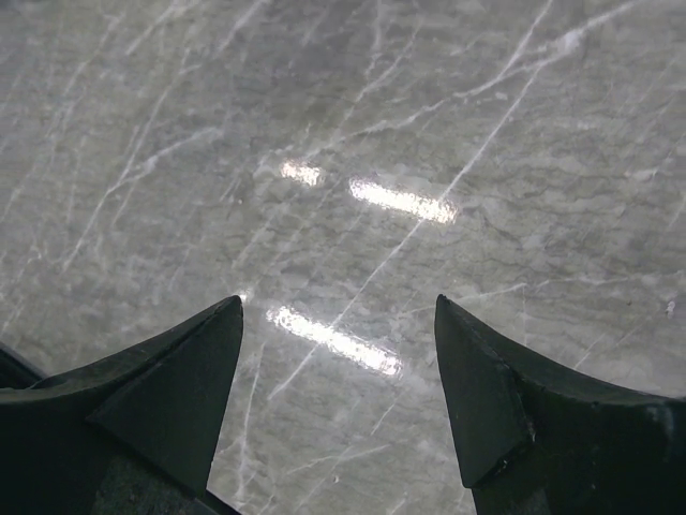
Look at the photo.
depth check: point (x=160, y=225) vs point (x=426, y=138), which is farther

point (x=160, y=225)

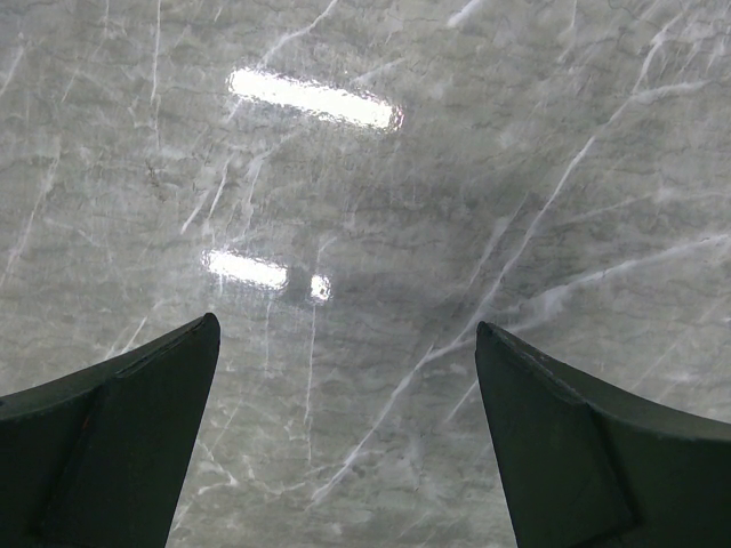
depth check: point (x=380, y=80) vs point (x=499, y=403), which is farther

point (x=380, y=80)

